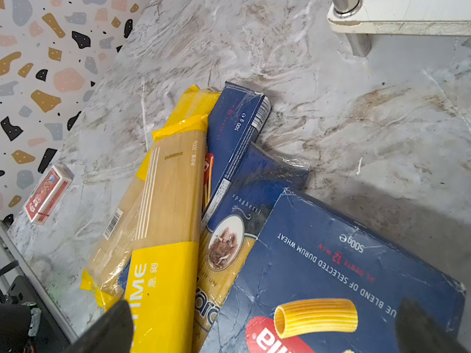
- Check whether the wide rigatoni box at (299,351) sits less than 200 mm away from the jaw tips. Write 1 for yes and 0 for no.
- 1
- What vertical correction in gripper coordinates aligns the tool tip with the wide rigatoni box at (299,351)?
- 120 mm down
